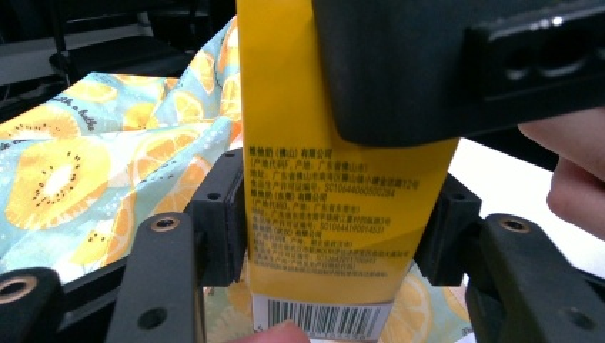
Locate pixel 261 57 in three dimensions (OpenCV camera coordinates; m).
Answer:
(-0.007, -0.021, 0.058)

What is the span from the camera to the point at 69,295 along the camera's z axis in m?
0.06

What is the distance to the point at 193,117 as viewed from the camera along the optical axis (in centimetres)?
20.3

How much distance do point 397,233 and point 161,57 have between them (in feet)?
3.94

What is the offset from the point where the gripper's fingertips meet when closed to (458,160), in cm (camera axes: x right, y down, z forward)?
(17.3, -1.8, 24.7)

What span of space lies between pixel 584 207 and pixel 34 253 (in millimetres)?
232

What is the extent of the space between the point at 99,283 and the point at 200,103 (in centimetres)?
15.8

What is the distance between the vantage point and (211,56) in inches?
8.33

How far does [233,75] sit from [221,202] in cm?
13.6

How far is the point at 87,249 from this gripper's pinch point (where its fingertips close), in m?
0.12

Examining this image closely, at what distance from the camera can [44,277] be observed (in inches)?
2.23

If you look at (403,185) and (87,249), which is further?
(87,249)

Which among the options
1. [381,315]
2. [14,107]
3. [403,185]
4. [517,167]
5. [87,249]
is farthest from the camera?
[14,107]

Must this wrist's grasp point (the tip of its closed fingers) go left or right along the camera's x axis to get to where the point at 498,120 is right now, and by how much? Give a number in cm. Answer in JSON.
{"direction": "right", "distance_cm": 2.8}

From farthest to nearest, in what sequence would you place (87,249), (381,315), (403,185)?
(87,249)
(381,315)
(403,185)

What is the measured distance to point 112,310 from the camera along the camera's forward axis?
63 millimetres

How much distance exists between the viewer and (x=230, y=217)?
3.05 inches

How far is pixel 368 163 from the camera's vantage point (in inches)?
2.71

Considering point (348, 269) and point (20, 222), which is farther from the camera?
point (20, 222)

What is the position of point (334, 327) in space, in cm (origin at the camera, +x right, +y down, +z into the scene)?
(1.1, 5.0, 9.7)

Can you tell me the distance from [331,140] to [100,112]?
7.64 inches

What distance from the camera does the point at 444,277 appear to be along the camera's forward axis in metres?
0.08

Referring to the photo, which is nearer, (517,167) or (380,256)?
(380,256)

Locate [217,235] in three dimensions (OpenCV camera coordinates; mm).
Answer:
(-21, 16, 77)

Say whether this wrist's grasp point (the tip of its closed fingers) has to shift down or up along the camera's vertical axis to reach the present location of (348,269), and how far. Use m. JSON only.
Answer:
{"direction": "down", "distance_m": 0.021}

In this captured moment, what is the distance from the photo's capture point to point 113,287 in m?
0.07
